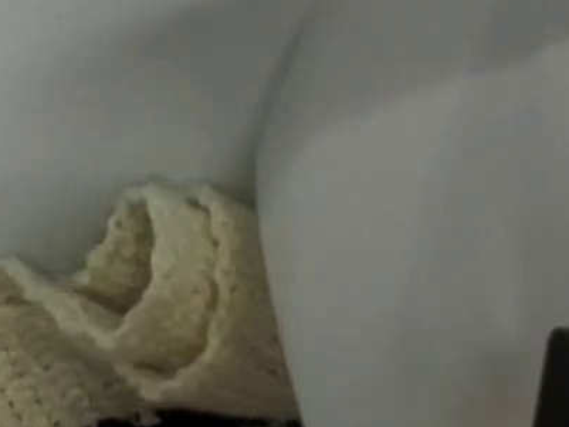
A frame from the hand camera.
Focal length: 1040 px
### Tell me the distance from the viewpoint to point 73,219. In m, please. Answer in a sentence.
Looking through the camera, point 73,219 is about 0.286 m away.

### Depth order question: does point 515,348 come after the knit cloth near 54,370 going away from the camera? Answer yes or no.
no

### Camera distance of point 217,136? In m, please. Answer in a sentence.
The distance between the lens and point 217,136 is 0.275 m.

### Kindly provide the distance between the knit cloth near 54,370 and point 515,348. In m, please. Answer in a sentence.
Point 515,348 lies at a distance from the knit cloth near 54,370 of about 0.169 m.

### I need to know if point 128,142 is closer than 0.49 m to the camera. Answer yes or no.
yes

